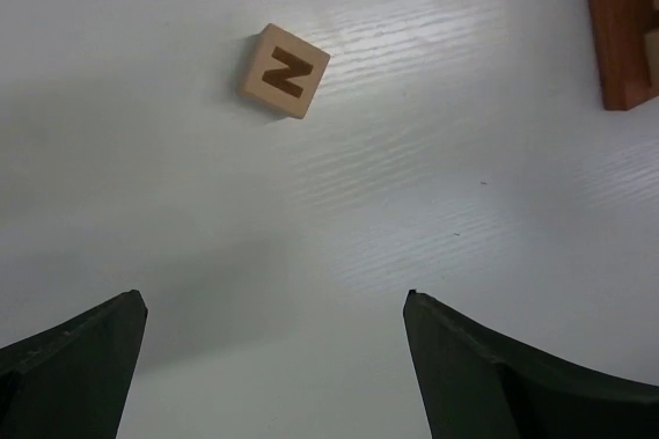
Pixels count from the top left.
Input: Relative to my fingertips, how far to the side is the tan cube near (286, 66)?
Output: Right by 5 millimeters.
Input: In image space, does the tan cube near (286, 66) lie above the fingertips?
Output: Yes.
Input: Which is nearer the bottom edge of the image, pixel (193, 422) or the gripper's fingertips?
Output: Pixel (193, 422).
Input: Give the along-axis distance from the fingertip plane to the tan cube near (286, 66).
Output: Around 100 millimeters.
